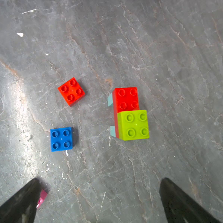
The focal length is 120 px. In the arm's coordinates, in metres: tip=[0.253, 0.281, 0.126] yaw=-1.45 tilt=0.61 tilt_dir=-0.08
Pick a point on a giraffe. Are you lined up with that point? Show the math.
Giraffe: at (125, 98)
Spot straight below the gripper: (92, 152)
Offset right in the image ≈ 0.039 m
Offset up in the image ≈ 0.075 m
Image right, in the arm's axes = (cos(yaw), sin(yaw)) = (cos(-1.45), sin(-1.45)) = (0.121, -0.993)
Image up, in the arm's axes = (-sin(yaw), cos(yaw)) = (0.993, 0.121)
Move = offset right · image right + offset up · image up = 0.039 · (0.121, -0.993) + 0.075 · (0.993, 0.121) = (0.079, -0.030) m
New position = tip + move = (0.253, 0.281) + (0.079, -0.030) = (0.332, 0.251) m
Distance to move = √(0.079² + (-0.030)²) = 0.085 m
Lined up (within 0.02 m)? 0.085 ≥ 0.02, so no
